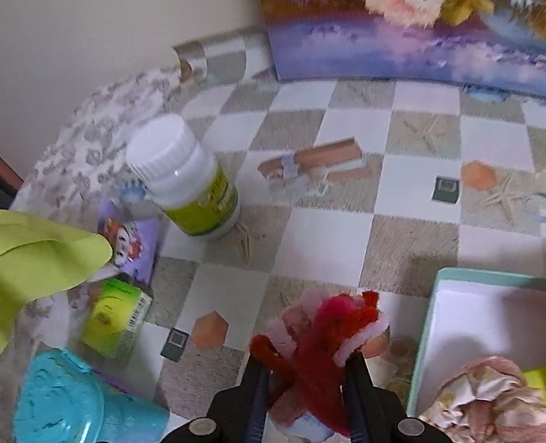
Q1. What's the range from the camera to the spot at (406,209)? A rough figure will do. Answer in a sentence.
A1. The spot at (406,209) appears at a camera distance of 253 millimetres.

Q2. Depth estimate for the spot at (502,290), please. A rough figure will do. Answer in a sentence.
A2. The spot at (502,290) has a depth from the camera of 182 millimetres.

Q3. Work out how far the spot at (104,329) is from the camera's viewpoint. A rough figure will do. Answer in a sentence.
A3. From the lens, the spot at (104,329) is about 254 millimetres away.

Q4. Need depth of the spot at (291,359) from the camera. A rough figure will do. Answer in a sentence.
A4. The distance from the camera to the spot at (291,359) is 105 millimetres.

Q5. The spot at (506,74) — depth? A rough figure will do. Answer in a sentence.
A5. The distance between the lens and the spot at (506,74) is 277 millimetres.

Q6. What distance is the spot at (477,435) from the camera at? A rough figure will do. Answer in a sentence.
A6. The distance between the lens and the spot at (477,435) is 130 millimetres.

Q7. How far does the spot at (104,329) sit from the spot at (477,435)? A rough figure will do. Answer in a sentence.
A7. The segment joining the spot at (477,435) and the spot at (104,329) has a length of 276 millimetres.

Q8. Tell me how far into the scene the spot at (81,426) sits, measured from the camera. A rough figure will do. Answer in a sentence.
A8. The spot at (81,426) sits 150 millimetres from the camera.

